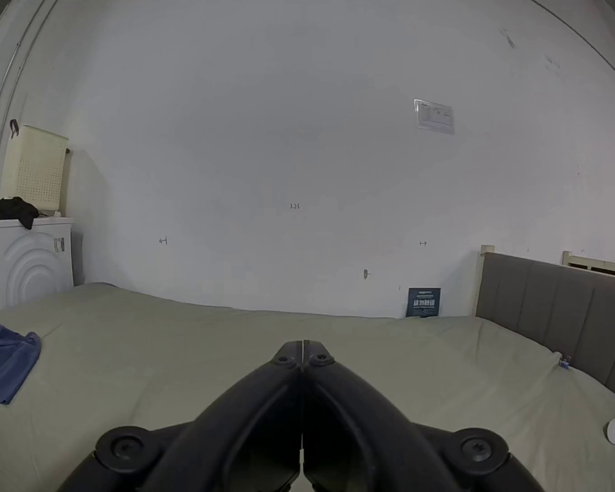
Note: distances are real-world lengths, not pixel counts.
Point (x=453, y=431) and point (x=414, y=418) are 90 mm apart.
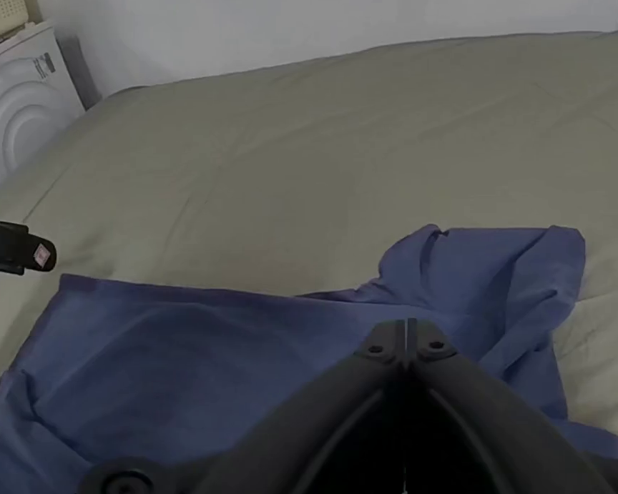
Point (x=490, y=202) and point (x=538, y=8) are 748 mm apart.
